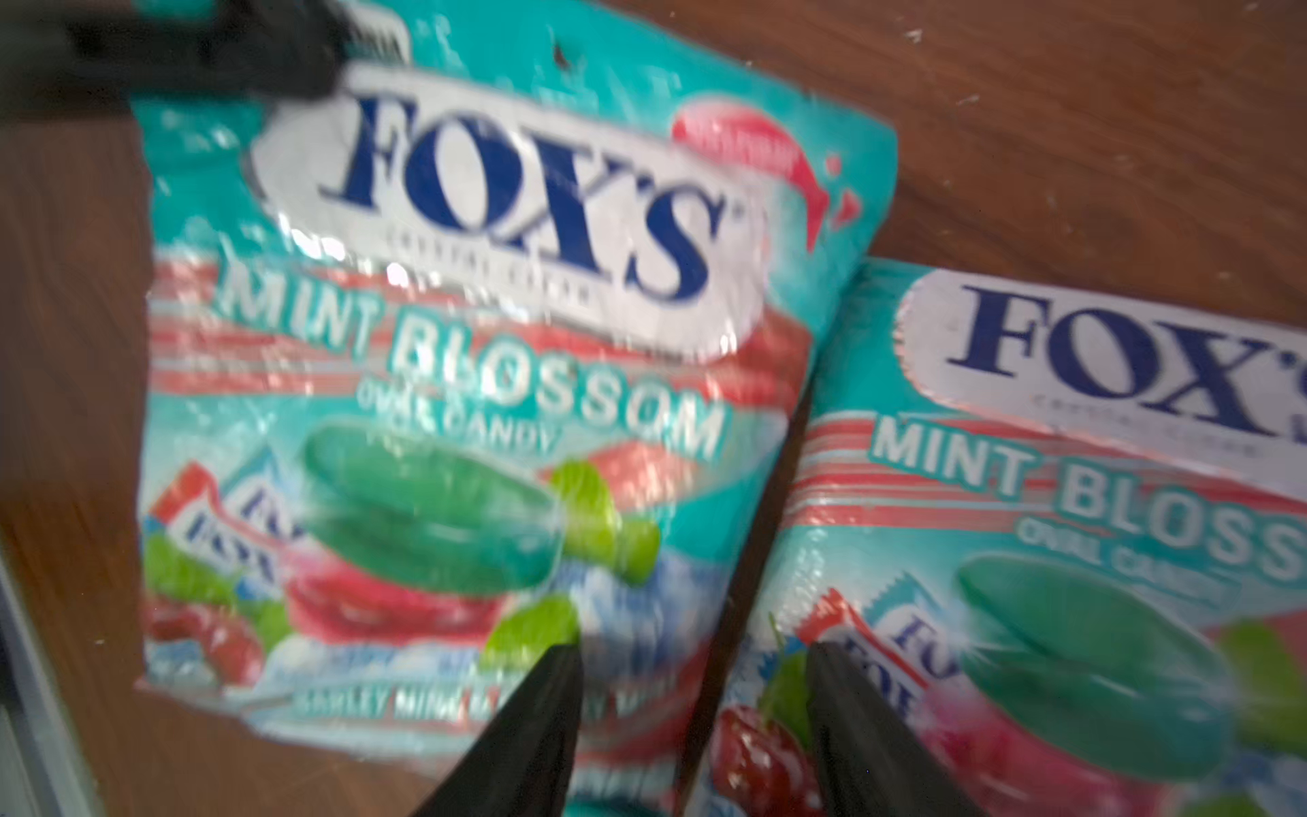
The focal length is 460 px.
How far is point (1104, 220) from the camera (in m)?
0.128
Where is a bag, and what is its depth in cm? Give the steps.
Location: (501, 274)
Endpoints: (156, 270), (760, 492)
Size in the image = √((760 − 156)² + (492 − 270)²) = 644 px
Real size ≈ 12.9 cm
Depth = focal length × real size / size in the image = 460 × 12.9 / 644 = 9.2 cm
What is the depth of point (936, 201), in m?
0.139
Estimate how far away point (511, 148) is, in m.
0.090
